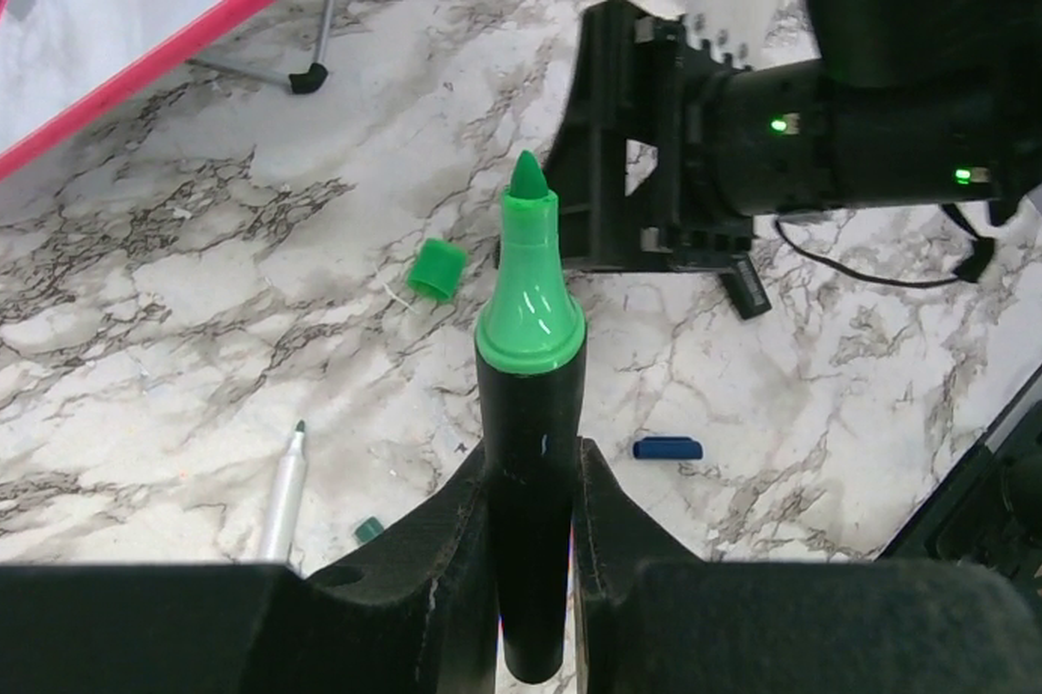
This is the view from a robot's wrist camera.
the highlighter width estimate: 0.6 in
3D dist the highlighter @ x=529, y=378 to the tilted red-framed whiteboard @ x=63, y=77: 10.0 in
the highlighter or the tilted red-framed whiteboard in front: The highlighter
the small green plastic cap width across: 1.1 in
